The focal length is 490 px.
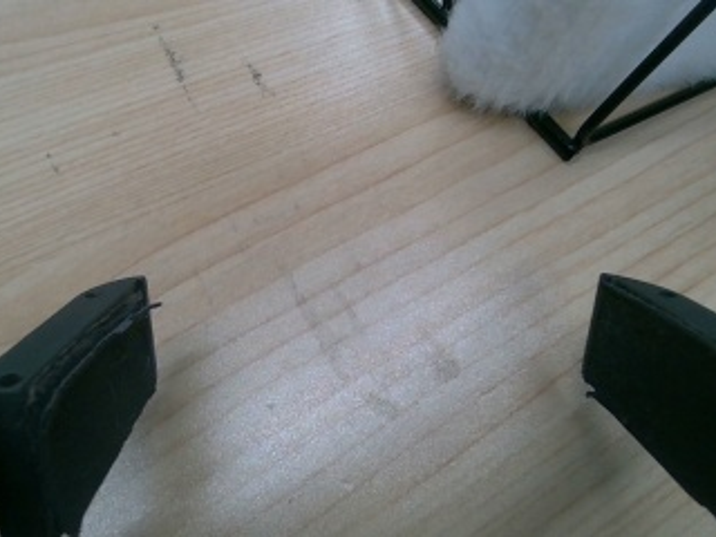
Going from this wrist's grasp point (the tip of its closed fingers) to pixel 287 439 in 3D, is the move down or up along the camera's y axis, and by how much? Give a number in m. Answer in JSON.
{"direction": "down", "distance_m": 0.029}

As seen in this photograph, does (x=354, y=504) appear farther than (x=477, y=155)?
No

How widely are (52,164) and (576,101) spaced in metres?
0.150

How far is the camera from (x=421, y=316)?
117 millimetres

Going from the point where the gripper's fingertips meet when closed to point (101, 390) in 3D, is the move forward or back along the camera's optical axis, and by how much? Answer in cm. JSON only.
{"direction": "back", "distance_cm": 4.5}

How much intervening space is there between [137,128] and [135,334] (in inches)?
3.25

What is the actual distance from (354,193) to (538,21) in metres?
0.060

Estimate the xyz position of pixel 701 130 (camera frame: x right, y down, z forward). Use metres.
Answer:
(0.098, -0.040, 0.148)

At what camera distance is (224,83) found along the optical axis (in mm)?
147

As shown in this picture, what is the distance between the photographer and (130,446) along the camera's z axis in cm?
10.0

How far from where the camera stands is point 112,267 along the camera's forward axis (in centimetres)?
11.8

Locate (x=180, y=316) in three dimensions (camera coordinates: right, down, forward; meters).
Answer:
(-0.043, 0.012, 0.114)

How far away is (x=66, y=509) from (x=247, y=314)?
0.059m

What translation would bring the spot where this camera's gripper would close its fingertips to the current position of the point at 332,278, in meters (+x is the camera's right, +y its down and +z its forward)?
(-0.006, -0.005, 0.007)

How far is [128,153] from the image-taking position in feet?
0.438

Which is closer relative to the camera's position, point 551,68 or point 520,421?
point 520,421

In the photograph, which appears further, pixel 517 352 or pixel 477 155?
pixel 477 155

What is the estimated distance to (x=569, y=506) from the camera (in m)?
0.101

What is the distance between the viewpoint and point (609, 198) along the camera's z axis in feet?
0.444

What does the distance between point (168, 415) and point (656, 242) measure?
0.415 feet

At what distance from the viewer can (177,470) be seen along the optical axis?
99 millimetres

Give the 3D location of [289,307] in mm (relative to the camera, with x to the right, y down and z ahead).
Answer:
(-17, 9, 116)

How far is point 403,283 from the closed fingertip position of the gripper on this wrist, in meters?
0.014

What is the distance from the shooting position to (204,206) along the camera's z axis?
0.418 ft

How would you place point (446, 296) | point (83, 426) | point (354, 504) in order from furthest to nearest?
1. point (446, 296)
2. point (354, 504)
3. point (83, 426)

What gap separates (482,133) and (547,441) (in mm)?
84

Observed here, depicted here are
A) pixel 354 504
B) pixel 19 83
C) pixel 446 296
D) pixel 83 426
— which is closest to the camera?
pixel 83 426
